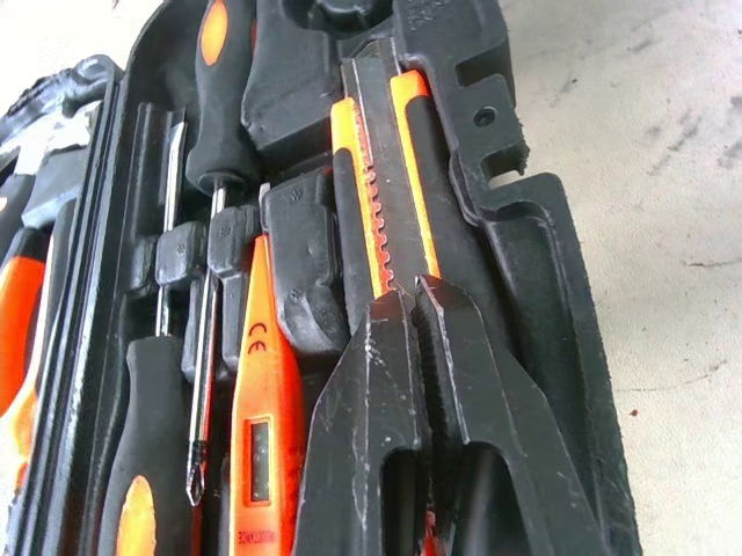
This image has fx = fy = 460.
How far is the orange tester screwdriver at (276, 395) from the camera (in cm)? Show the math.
Real size: about 1.8 cm
Opposite edges: (235, 394), (304, 397)
Apparent size = sqrt((304 - 235)^2 + (397 - 394)^2) = 69 px
Depth = focal length * real size / apparent size = 460 * 1.8 / 69 = 12.0 cm
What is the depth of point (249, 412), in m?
0.112
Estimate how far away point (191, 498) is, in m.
0.117
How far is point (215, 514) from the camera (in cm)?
11.8
